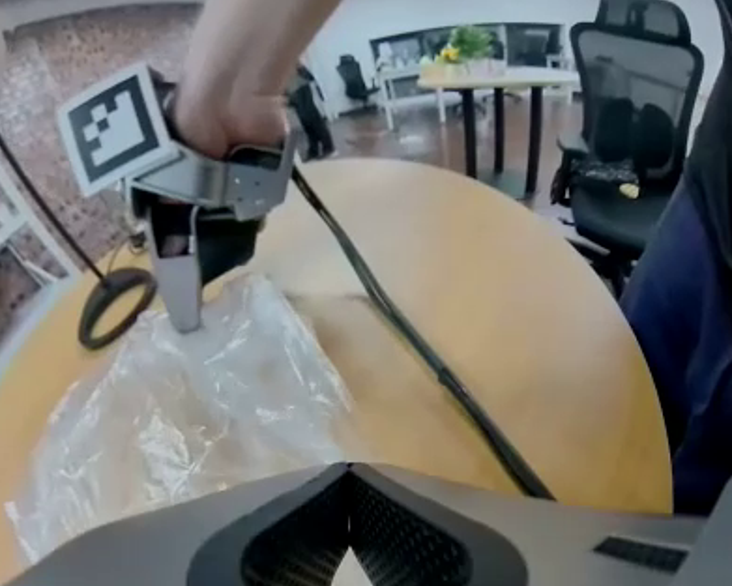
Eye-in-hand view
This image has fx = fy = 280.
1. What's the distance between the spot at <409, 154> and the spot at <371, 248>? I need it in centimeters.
301
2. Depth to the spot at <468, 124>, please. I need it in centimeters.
165
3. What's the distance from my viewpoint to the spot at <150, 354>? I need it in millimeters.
226
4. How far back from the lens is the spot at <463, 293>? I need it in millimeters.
223
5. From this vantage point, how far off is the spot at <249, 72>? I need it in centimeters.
15
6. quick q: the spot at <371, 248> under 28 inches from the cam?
Yes
